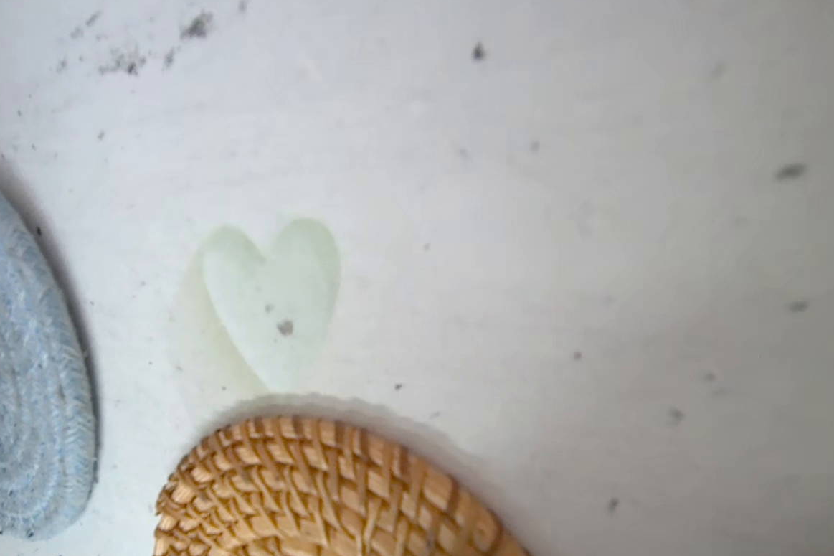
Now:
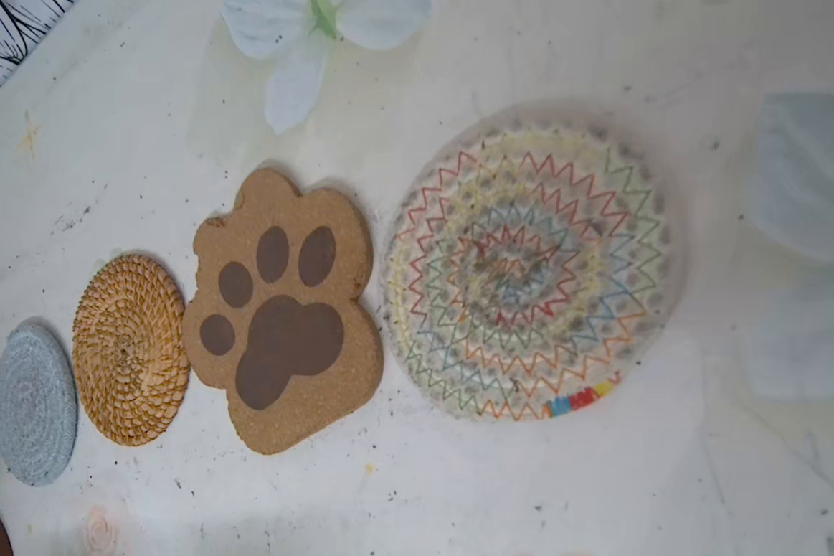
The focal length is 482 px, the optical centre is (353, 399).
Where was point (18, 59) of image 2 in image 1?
out of view
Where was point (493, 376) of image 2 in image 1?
out of view
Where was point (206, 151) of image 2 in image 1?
out of view
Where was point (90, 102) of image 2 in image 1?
out of view
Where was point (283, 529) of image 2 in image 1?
out of view
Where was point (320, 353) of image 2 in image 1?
out of view
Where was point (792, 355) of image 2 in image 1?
out of view
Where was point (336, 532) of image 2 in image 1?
out of view
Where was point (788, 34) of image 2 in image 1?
out of view
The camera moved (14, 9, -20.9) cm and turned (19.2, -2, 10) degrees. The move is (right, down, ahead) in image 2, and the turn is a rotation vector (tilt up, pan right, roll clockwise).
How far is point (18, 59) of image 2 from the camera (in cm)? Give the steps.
Match in image 1: out of view, so can't triangulate
Estimated depth ≈ 38.0 cm
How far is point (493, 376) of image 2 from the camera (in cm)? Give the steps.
Match in image 1: out of view, so can't triangulate
Estimated depth ≈ 18.1 cm
